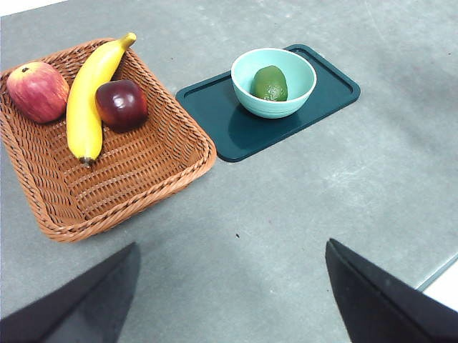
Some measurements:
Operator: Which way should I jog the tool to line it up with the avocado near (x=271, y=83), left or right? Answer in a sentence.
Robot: Horizontally, the avocado near (x=271, y=83) is offset from the gripper to the right.
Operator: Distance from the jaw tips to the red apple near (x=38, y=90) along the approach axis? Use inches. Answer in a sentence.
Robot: In the gripper's forward direction, the gap from the tips to the red apple near (x=38, y=90) measures 12.2 inches.
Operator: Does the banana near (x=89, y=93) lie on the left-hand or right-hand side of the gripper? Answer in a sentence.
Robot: To bring the tool in line with the banana near (x=89, y=93), nudge it left.
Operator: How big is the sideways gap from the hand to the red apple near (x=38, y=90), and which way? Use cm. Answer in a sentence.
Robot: Relative to the jaws, the side-to-side position of the red apple near (x=38, y=90) is 24.4 centimetres to the left.
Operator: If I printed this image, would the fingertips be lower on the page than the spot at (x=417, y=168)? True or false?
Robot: True.
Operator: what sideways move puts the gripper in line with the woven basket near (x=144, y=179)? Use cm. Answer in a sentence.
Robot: Lining my fingers up with the woven basket near (x=144, y=179) takes a sideways move of 11.4 centimetres to the left.
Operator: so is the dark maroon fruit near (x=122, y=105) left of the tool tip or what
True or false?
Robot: True
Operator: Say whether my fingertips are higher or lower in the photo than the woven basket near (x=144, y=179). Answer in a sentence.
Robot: The fingertips are lower in the photo.
